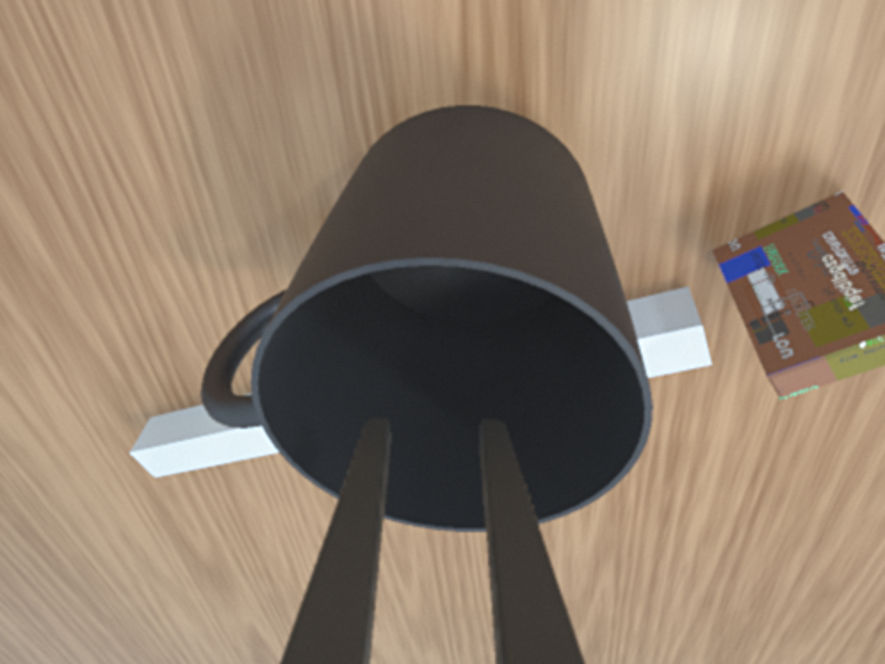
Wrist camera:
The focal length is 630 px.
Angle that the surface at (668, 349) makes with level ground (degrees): 0°
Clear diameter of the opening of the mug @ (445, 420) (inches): 3.8 in
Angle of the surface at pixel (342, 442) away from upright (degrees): 2°
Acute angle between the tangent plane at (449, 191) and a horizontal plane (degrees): 87°
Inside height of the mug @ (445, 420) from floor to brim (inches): 3.5 in
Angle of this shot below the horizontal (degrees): 48°
